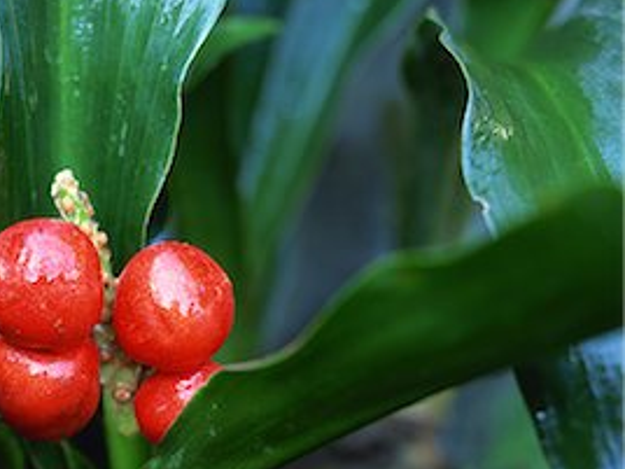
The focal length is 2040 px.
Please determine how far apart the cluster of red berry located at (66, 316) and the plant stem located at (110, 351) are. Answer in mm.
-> 14 millimeters.
